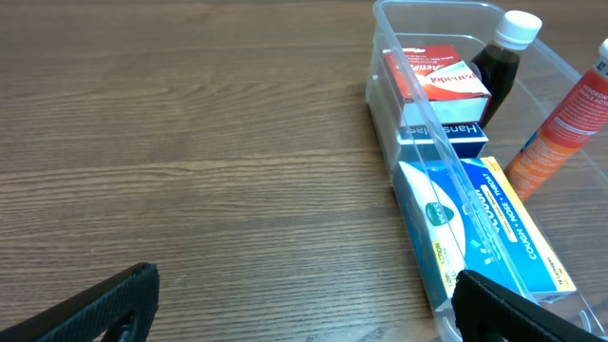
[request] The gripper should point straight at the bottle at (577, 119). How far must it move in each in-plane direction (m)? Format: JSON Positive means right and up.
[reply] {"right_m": 0.175, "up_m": 0.016}
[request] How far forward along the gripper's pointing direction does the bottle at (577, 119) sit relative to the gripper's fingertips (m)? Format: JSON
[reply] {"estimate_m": 0.122}
